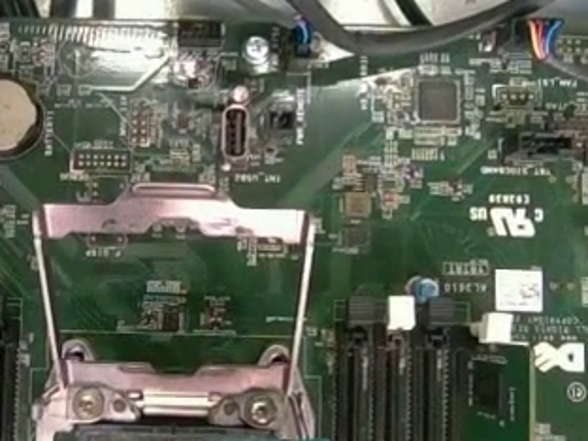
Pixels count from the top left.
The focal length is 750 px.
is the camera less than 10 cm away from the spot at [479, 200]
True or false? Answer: False
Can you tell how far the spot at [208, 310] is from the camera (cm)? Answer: About 20.5 cm
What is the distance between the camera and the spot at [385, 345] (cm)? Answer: About 20.4 cm
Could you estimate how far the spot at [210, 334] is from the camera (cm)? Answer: About 20.4 cm
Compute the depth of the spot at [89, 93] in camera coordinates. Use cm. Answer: About 20.8 cm
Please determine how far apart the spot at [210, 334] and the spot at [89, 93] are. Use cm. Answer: About 7.6 cm
